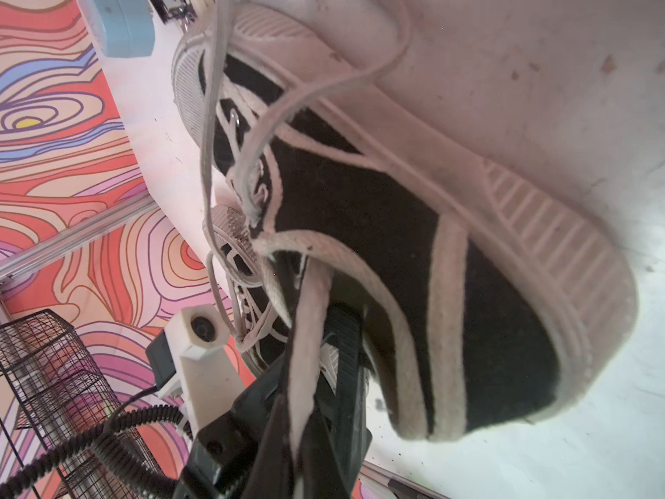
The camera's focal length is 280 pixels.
How far back from the lens is the surface at (x=467, y=284)?
(A) 420 mm (B) 249 mm (C) 88 mm (D) 148 mm
Answer: C
Could you check if the surface at (x=61, y=482) is closer to the camera than 200 mm?
(A) Yes (B) No
Answer: B
Tell me how far into the scene the surface at (x=354, y=421) sits, measured from the camera.
(A) 73 mm (B) 261 mm (C) 137 mm
Answer: C
Please tell me the depth of the surface at (x=267, y=323) as seen from the camera.
(A) 131 mm (B) 256 mm
Answer: B
Estimate how far the surface at (x=354, y=421) lies from the surface at (x=47, y=97) in the physical scene.
(A) 612 mm (B) 177 mm (C) 95 mm (D) 329 mm
Answer: A
Who is nearer to the camera, the surface at (x=47, y=97) or the surface at (x=404, y=93)?
(A) the surface at (x=47, y=97) (B) the surface at (x=404, y=93)
Answer: B
Quick one: depth of the surface at (x=512, y=133)?
(A) 35 mm (B) 60 mm (C) 180 mm (D) 104 mm
Answer: D
